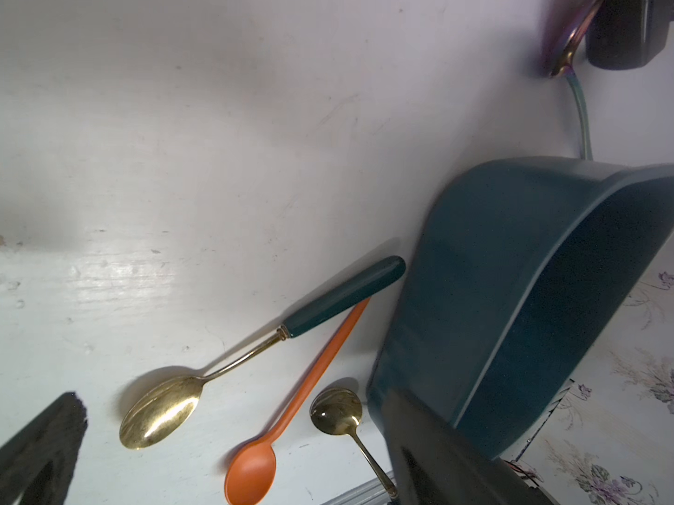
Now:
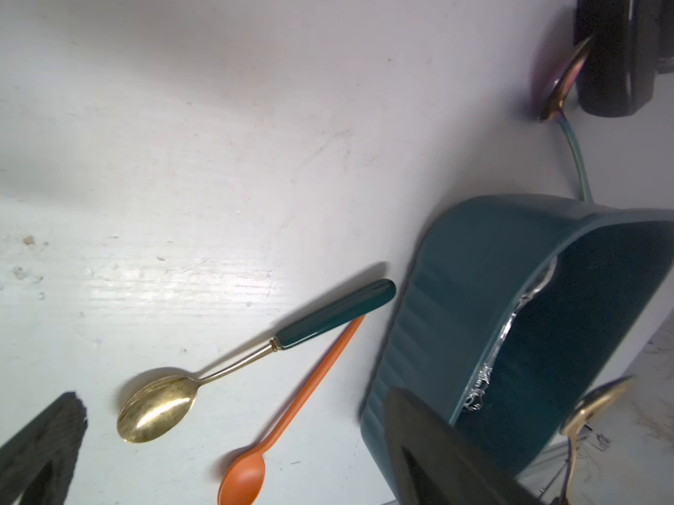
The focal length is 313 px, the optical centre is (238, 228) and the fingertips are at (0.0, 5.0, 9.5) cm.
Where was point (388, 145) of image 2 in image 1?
[397, 109]
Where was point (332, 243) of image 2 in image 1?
[340, 221]
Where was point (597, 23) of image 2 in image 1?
out of view
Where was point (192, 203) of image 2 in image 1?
[188, 185]
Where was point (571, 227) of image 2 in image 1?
[595, 188]
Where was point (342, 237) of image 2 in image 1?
[349, 213]
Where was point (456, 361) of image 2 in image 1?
[471, 338]
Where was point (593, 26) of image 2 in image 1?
out of view
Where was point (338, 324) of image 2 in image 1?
[346, 307]
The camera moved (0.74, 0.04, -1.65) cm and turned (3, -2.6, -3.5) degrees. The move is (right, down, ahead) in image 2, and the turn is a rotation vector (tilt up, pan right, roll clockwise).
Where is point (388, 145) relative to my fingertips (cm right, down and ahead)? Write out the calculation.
In image 1: (397, 109)
Lens distortion: small
With the camera's turn undone = (397, 109) rotated by (-3, 2.6, 3.5) degrees = (419, 135)
Parallax in x = 419 - 388 = 31 px
Pixels from centre = 419 - 238 = 181 px
Depth = (focal length × move right - pixels from centre × move ahead) / parallax = (313 × 0.74 - 181 × (-1.65)) / 31 = (231.62 - (-298.65)) / 31 = 530.27 / 31 = 17.1 cm
Right of the camera ≈ 8.2 cm
Down from the camera ≈ -4.3 cm
Offset = (right, down, depth) - fingertips = (8.2, -4.3, 17.1) - (0.0, 5.0, 9.5) = (8.2, -9.3, 7.6) cm
Would closing now pinch that exact spot? no
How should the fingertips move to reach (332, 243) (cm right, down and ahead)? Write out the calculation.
In image 1: (340, 221)
Lens distortion: small
With the camera's turn undone = (340, 221) rotated by (-3, 2.6, 3.5) degrees = (356, 244)
Parallax in x = 356 - 332 = 24 px
Pixels from centre = 356 - 238 = 118 px
Depth = (focal length × move right - pixels from centre × move ahead) / parallax = (313 × 0.74 - 118 × (-1.65)) / 24 = (231.62 - (-194.7)) / 24 = 426.32 / 24 = 17.8 cm
Right of the camera = (x - centre x) × depth / focal length = (332 - 238) × 17.8 / 313 = 5.3 cm
Down from the camera = (y - centre y) × depth / focal length = (243 - 228) × 17.8 / 313 = 0.9 cm
Offset = (right, down, depth) - fingertips = (5.3, 0.9, 17.8) - (0.0, 5.0, 9.5) = (5.3, -4.1, 8.3) cm
Would closing now pinch that exact spot? no
